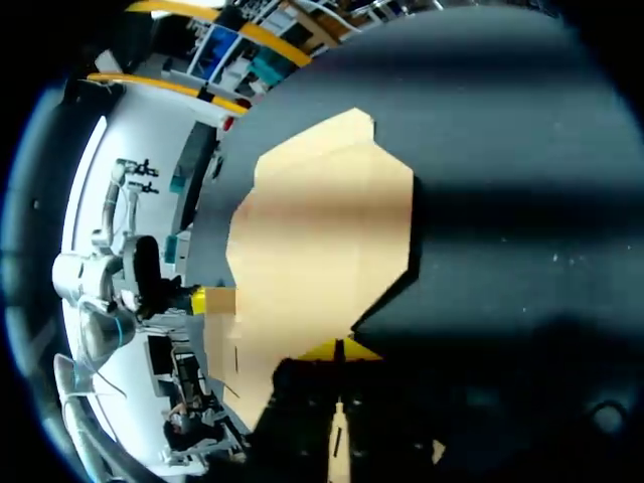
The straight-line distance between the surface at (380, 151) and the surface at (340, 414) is 0.199 m.
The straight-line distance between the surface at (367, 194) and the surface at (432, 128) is 0.068 m.
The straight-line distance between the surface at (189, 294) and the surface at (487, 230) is 0.308 m.
